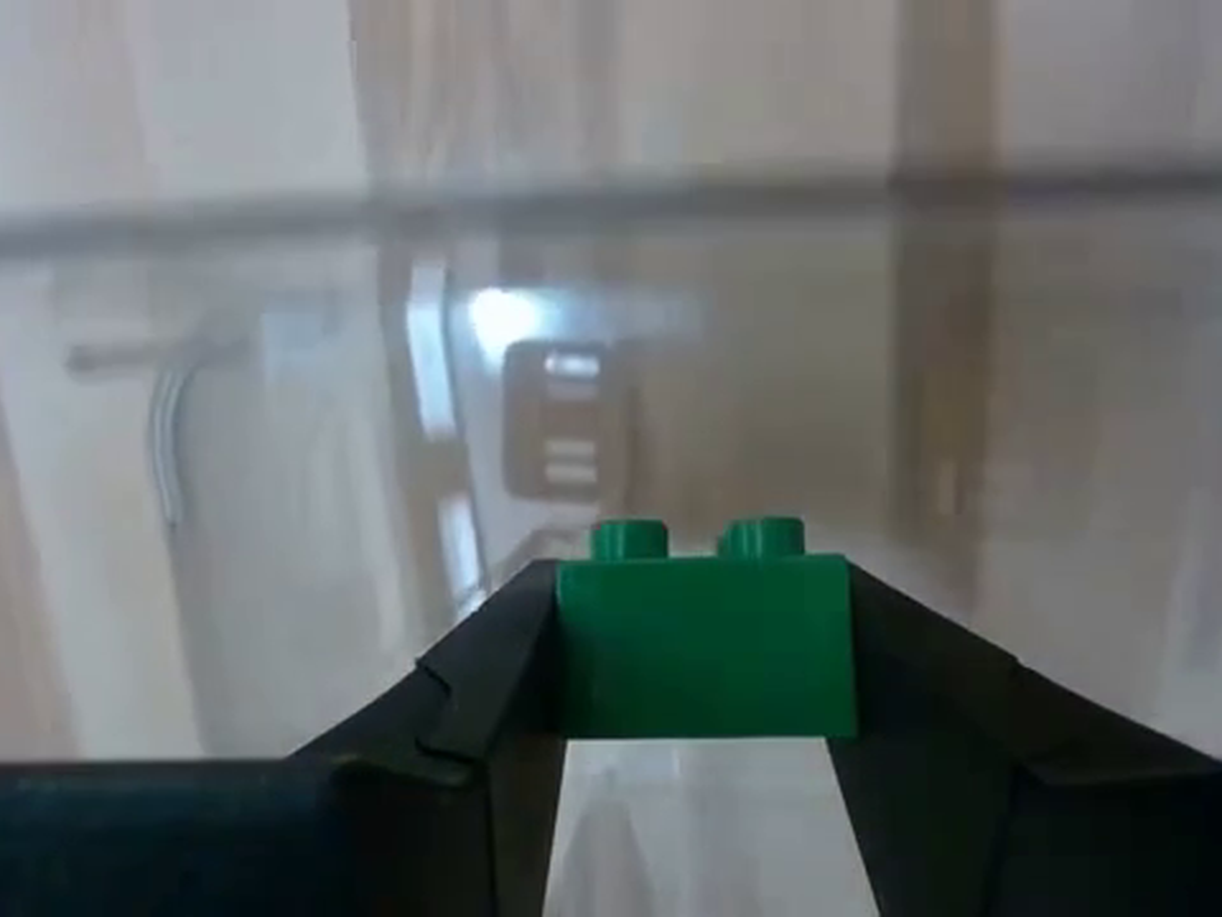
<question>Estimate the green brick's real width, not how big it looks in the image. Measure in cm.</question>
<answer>1.9</answer>
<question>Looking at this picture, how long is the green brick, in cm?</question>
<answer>3.1</answer>
